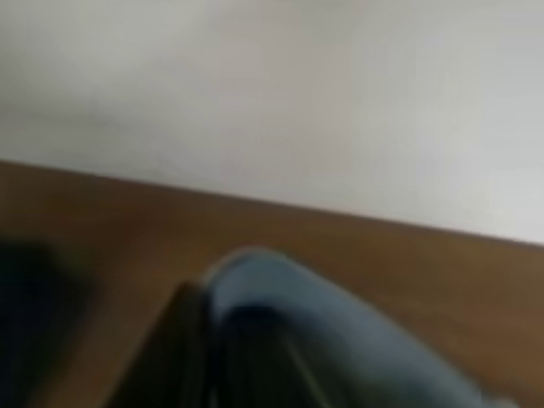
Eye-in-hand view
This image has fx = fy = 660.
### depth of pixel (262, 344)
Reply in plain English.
The distance between the lens and pixel (262, 344) is 8.0 centimetres.

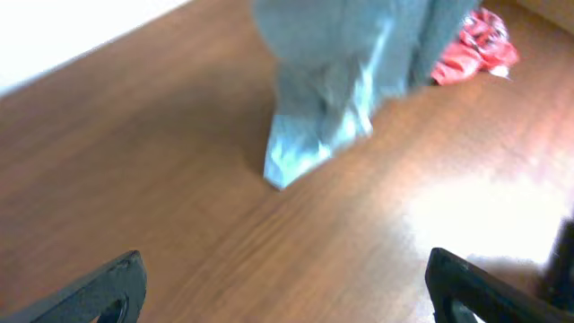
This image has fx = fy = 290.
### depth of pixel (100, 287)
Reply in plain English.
The distance between the lens and pixel (100, 287) is 7.3 centimetres.

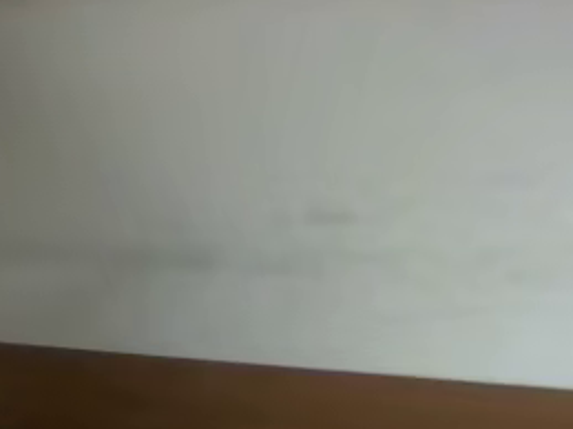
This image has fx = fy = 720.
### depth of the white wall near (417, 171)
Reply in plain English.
The distance between the lens and the white wall near (417, 171) is 52.6 centimetres.

